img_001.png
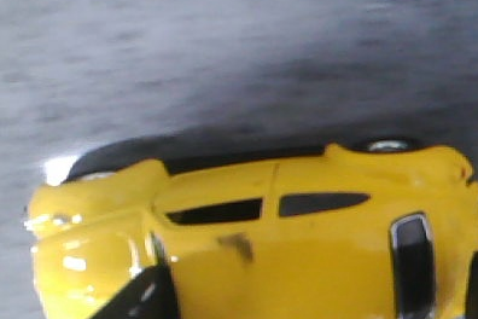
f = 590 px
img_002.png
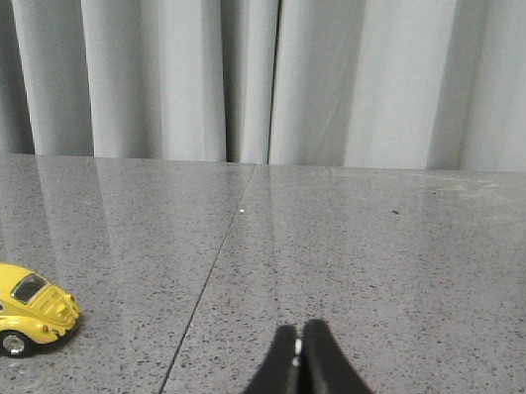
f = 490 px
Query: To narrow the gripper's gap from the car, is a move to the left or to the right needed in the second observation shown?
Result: left
